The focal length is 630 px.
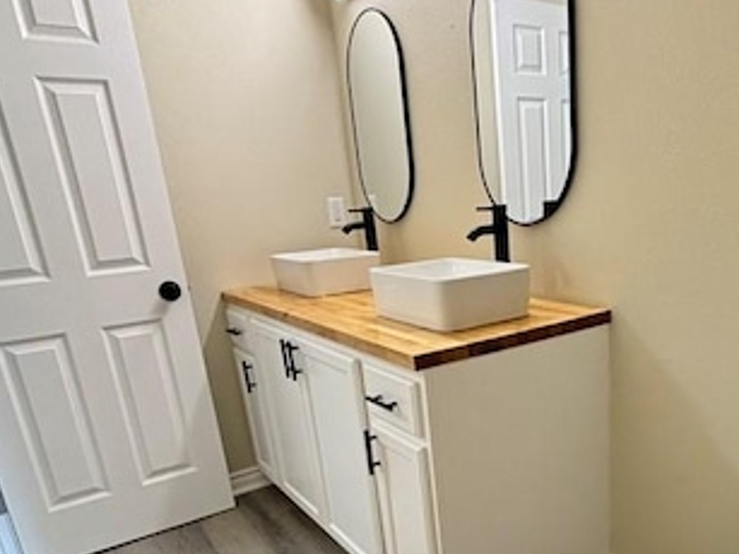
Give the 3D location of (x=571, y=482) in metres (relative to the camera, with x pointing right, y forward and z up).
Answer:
(0.56, 1.58, -0.56)

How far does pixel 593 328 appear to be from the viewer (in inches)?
62.2

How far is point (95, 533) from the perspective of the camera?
2363 mm

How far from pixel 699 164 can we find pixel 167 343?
6.24 ft

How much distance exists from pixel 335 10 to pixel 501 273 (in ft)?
5.32

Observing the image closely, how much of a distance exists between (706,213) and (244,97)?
1856 millimetres

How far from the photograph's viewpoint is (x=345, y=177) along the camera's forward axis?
2.87m

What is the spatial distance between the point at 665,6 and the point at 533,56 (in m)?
0.44

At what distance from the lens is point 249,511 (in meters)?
2.52

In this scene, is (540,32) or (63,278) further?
(63,278)

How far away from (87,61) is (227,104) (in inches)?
18.0

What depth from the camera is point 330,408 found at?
1.85 metres

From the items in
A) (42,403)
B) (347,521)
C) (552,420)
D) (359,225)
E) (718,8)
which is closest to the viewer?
(718,8)

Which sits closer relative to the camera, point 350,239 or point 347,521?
point 347,521

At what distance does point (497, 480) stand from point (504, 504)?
7cm

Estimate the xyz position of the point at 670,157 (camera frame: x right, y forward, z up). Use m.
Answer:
(0.69, 1.39, 0.27)

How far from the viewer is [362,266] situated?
7.69 feet

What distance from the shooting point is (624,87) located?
4.92 feet

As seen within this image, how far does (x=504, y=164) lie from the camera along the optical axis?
6.31ft

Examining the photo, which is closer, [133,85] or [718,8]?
[718,8]

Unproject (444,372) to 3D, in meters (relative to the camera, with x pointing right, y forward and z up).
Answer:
(0.17, 1.37, -0.21)

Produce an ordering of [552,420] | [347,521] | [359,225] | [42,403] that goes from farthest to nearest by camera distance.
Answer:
[359,225] > [42,403] > [347,521] > [552,420]

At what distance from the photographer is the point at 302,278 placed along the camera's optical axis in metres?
2.32
